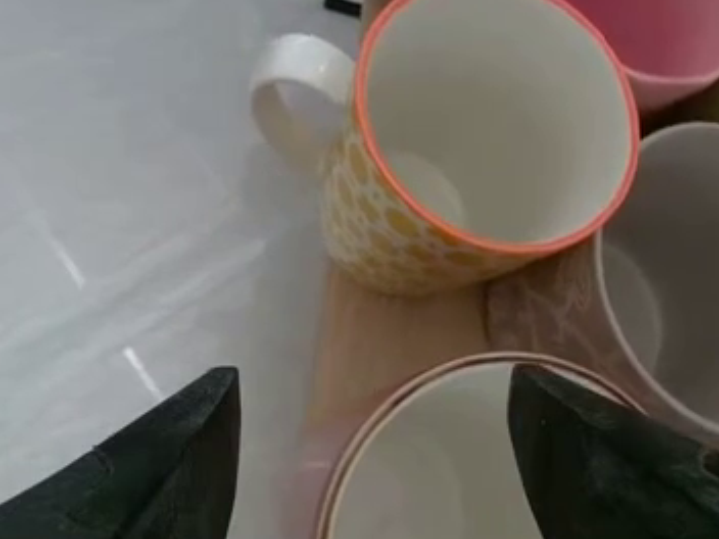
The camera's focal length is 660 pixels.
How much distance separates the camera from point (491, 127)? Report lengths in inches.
Roughly 9.3in.
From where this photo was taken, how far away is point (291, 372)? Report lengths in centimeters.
Roughly 41.1cm.
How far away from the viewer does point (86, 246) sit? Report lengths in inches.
Roughly 15.5in.
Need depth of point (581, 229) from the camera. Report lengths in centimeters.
Roughly 19.5cm.
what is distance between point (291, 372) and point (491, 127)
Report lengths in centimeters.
Roughly 22.7cm.
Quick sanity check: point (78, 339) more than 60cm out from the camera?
Nope.
